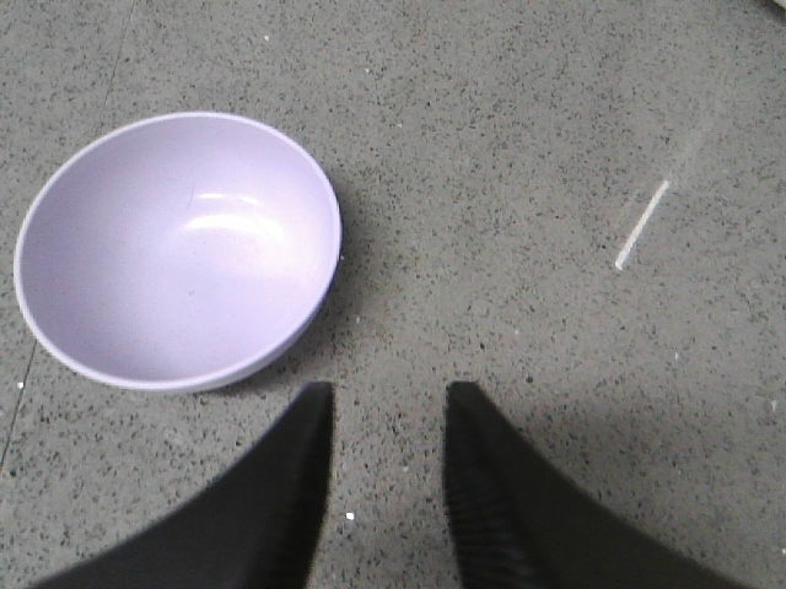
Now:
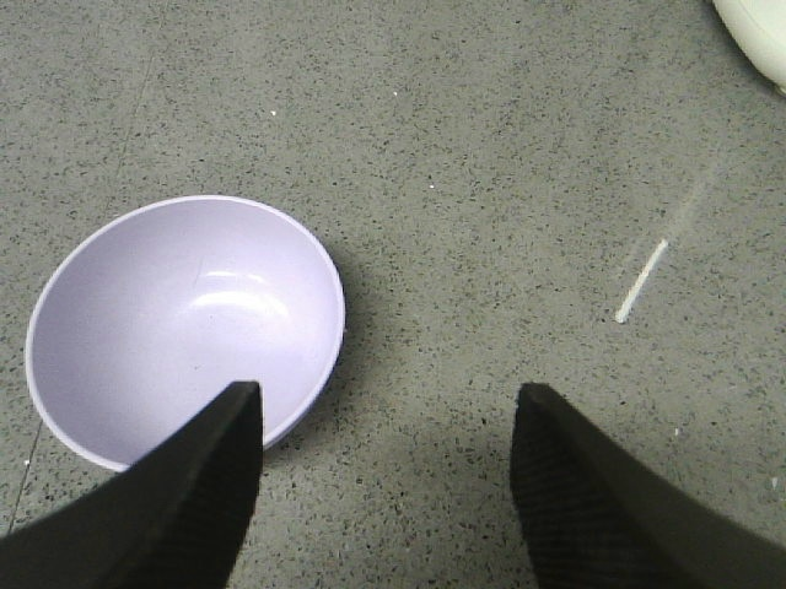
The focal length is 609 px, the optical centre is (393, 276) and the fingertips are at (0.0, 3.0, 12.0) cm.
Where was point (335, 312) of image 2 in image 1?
[331, 238]
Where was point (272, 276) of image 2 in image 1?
[268, 200]
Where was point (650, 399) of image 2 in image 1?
[650, 324]
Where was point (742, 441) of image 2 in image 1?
[742, 365]
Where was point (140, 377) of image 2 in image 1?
[134, 301]
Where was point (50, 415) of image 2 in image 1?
[44, 334]
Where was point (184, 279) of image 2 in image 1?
[177, 201]
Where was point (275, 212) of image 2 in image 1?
[271, 131]
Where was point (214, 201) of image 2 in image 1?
[206, 119]
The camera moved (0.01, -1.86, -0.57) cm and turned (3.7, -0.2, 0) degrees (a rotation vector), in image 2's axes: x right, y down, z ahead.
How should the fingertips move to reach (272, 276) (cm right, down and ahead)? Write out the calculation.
Same point in image 1: (268, 200)
Lens distortion: small
Without the rotation = (268, 200) rotated by (-3.7, 0.2, 0) degrees = (271, 240)
Shift in y = 240 - 276 = -36 px
Pixels from centre = 240 - 276 = -36 px
Depth = (focal length * move down - pixels from centre * move ahead) / shift = (609 * (-1.86) - (-36) * (-0.57)) / (-36) = (-1132.74 - 20.52) / (-36) = -1153.26 / (-36) = 32.0 cm
Right of the camera = (x - centre x) * depth / focal length = (272 - 393) * 32.0 / 609 = -6.4 cm
Down from the camera = (y - centre y) * depth / focal length = (276 - 276) * 32.0 / 609 = 0.0 cm
Offset = (right, down, depth) - fingertips = (-6.4, 0.0, 32.0) - (0.0, 3.0, 12.0) = (-6.4, -3.0, 20.0) cm
Is that point where the fingertips would close? no
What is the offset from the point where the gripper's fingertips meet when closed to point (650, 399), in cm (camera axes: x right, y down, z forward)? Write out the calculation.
Same point in image 1: (650, 324)
Lens distortion: small
Without the rotation = (650, 324) rotated by (-3.7, 0.2, 0) degrees = (654, 364)
Shift in y = 364 - 399 = -35 px
Pixels from centre = 364 - 276 = 88 px
Depth = (focal length * move down - pixels from centre * move ahead) / shift = (609 * (-1.86) - 88 * (-0.57)) / (-35) = (-1132.74 - (-50.16)) / (-35) = -1082.58 / (-35) = 30.9 cm
Right of the camera = (x - centre x) * depth / focal length = (650 - 393) * 30.9 / 609 = 13.0 cm
Down from the camera = (y - centre y) * depth / focal length = (399 - 276) * 30.9 / 609 = 6.2 cm
Offset = (right, down, depth) - fingertips = (13.0, 6.2, 30.9) - (0.0, 3.0, 12.0) = (13.0, 3.2, 18.9) cm
Is that point where the fingertips would close? no
